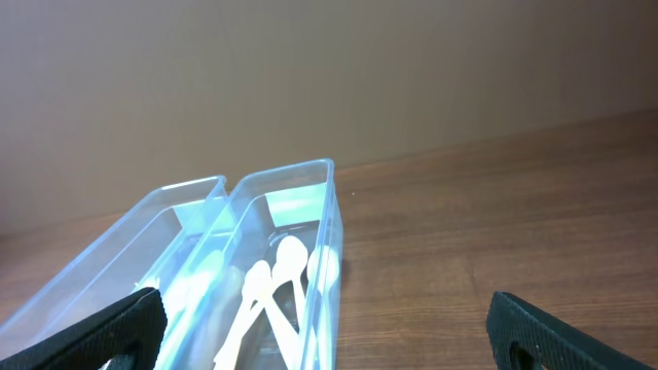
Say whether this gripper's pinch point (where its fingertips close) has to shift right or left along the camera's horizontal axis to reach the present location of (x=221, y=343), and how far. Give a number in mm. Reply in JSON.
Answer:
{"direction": "left", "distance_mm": 107}

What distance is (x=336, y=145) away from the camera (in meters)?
0.624

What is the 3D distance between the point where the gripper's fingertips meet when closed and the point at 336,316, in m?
0.255

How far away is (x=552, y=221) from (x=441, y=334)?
198 mm

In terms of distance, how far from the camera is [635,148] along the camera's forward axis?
45.2cm

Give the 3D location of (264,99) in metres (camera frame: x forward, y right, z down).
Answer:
(0.592, -0.108, -0.150)

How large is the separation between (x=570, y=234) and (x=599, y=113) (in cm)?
32.7

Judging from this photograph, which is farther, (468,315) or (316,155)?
(316,155)

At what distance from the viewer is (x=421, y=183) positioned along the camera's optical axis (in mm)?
518

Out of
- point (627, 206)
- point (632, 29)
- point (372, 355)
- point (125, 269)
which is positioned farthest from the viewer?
point (632, 29)

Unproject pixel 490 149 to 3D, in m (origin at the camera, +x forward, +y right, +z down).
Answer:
(0.553, 0.275, -0.057)

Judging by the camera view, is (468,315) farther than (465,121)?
No

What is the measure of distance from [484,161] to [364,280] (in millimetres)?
297

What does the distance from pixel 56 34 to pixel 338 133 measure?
1.693 feet

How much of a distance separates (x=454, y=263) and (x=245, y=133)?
439 millimetres

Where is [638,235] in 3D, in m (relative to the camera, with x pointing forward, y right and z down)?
(0.324, 0.307, 0.051)

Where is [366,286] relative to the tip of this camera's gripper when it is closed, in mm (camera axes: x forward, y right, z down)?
(265, 44, 76)

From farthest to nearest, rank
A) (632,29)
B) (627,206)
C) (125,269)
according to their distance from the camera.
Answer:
(632,29), (125,269), (627,206)

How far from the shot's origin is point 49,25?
1.837ft

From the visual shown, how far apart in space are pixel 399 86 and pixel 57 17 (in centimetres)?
58.4

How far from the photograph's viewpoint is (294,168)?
447 millimetres

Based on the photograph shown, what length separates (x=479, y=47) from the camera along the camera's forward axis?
51.5cm

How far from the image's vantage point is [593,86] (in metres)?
0.526

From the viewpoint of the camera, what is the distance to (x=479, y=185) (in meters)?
0.471

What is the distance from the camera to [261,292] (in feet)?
1.206

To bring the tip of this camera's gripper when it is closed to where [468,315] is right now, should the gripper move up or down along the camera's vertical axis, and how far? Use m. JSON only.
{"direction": "down", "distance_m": 0.083}

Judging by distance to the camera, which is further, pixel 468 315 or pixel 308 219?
pixel 308 219
